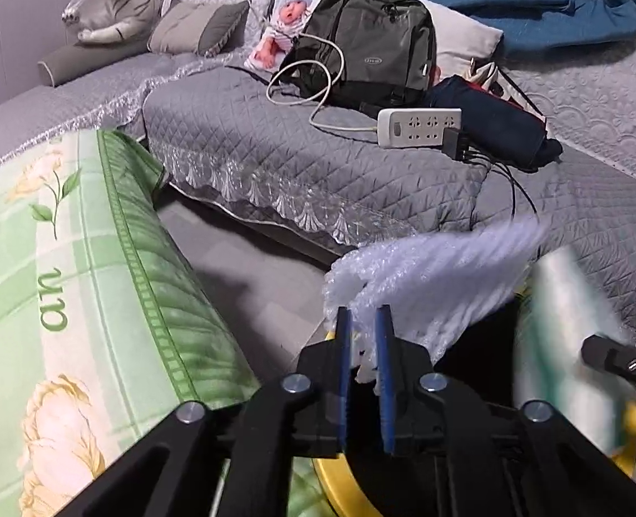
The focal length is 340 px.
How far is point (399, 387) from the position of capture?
0.264 ft

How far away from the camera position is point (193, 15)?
1.21 m

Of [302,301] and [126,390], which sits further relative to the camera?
[302,301]

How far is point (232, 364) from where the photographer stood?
0.803ft

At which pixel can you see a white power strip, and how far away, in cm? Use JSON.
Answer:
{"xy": [419, 127], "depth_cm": 62.8}

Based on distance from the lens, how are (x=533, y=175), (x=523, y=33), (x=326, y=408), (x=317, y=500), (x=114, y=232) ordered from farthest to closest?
(x=523, y=33) > (x=533, y=175) > (x=114, y=232) > (x=317, y=500) > (x=326, y=408)

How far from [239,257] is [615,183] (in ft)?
3.71

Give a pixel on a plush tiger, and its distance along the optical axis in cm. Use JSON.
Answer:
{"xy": [113, 1], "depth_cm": 111.0}

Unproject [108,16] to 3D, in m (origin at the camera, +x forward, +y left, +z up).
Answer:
(1.138, 1.107, 1.139)

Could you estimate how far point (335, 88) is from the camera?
78.9 centimetres

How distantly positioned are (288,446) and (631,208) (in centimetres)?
95.0

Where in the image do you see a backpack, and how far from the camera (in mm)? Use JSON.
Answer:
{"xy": [369, 45], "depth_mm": 779}

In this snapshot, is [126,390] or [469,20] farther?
[469,20]

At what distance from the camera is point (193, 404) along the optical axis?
74mm

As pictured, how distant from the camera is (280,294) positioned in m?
0.94

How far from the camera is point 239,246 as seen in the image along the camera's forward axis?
1053mm

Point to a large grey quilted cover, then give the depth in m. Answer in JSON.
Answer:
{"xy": [263, 146], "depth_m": 0.709}

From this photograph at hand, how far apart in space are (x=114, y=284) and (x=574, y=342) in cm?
32.2

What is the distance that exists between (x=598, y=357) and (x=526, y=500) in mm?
148

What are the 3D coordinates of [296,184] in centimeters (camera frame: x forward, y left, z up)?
(71.3, 4.6, 15.5)

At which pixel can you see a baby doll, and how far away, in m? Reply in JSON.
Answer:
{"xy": [285, 18], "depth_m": 0.961}

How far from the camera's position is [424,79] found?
764 millimetres
